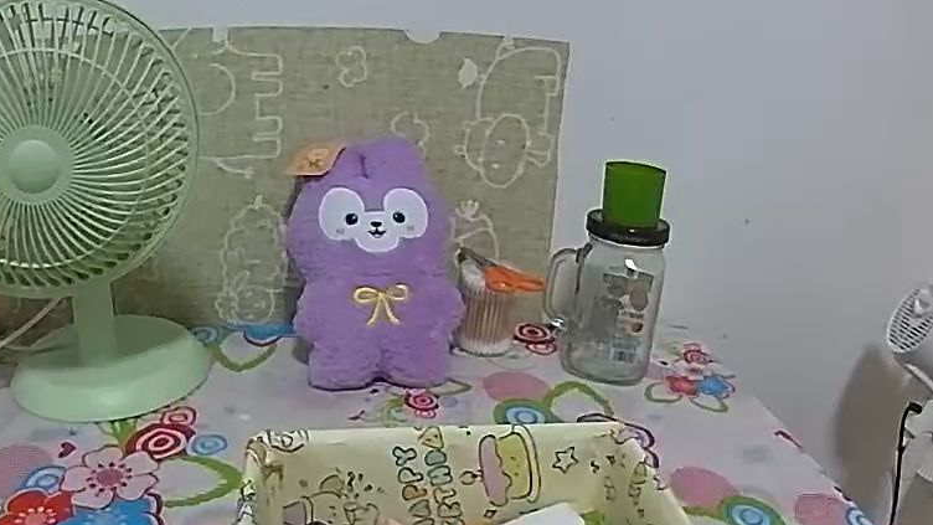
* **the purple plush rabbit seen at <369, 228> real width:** 0.12 meters.
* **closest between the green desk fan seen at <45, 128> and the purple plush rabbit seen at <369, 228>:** The green desk fan.
